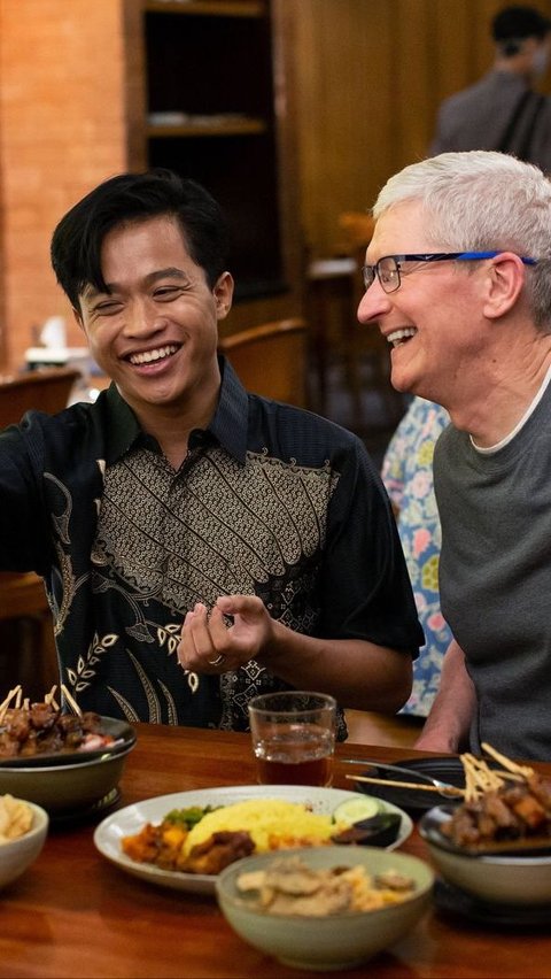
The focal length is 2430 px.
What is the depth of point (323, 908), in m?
1.884
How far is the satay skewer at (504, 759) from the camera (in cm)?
207.3
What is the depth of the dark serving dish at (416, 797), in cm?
226.9
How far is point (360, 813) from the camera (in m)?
2.156
